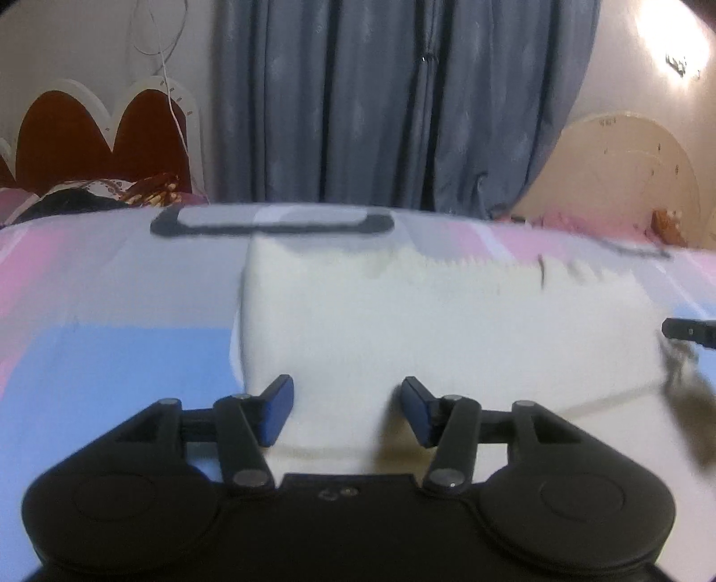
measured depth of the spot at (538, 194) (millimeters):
1159
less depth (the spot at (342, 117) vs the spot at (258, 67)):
spot at (258, 67)
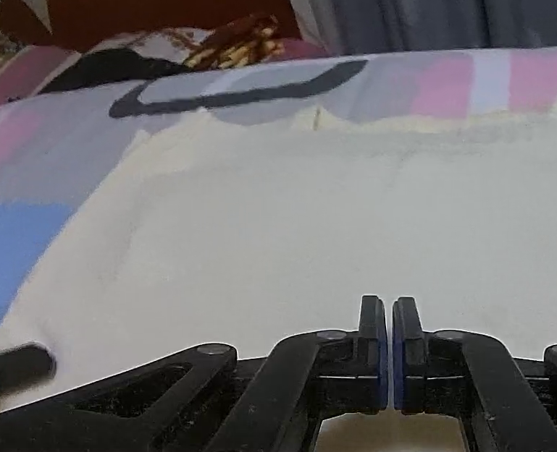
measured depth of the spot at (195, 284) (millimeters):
250
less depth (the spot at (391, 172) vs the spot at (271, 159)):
spot at (391, 172)
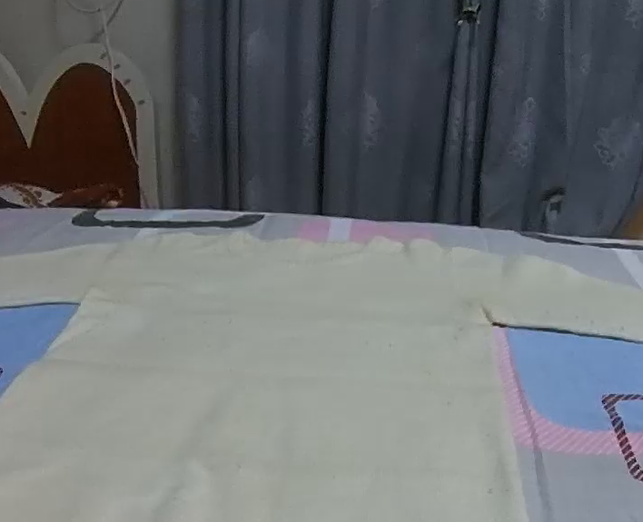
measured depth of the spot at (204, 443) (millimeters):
394
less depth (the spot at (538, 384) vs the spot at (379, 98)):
spot at (538, 384)
